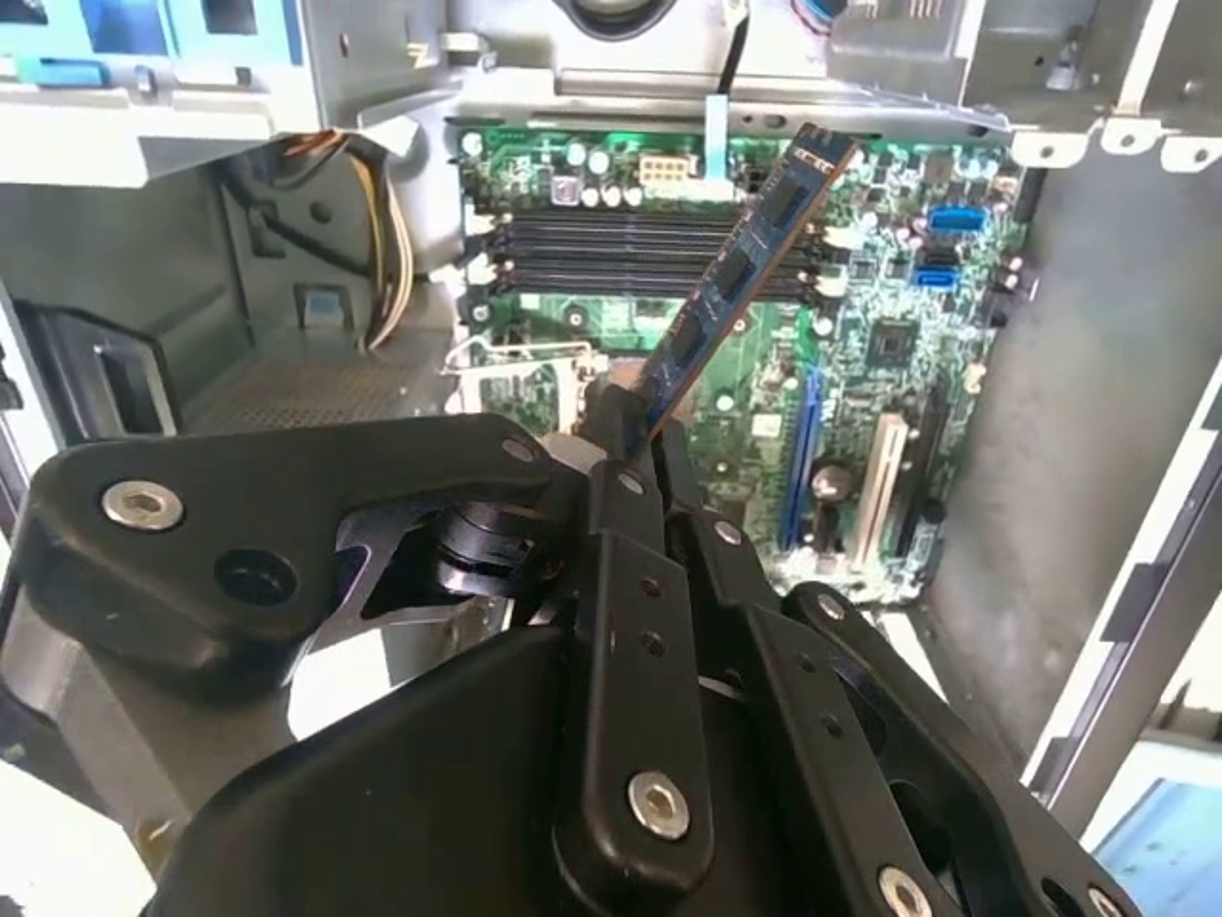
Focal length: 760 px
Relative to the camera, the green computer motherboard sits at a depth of 37.0cm.
